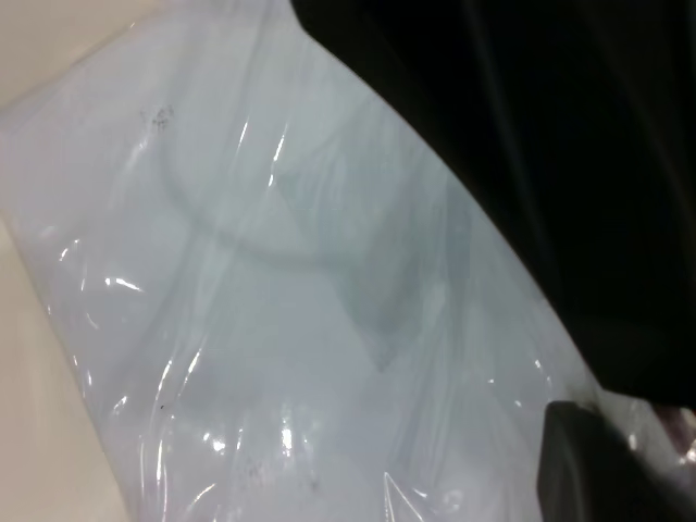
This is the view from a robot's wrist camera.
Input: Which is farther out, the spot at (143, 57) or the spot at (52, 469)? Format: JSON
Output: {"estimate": "spot at (143, 57)"}
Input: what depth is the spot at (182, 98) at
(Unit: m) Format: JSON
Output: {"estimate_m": 0.306}
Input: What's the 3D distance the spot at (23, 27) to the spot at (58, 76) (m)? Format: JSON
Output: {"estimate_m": 0.038}
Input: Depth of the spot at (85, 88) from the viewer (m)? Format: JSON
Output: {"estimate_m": 0.320}
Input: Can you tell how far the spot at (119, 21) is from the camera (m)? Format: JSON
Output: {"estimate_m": 0.327}
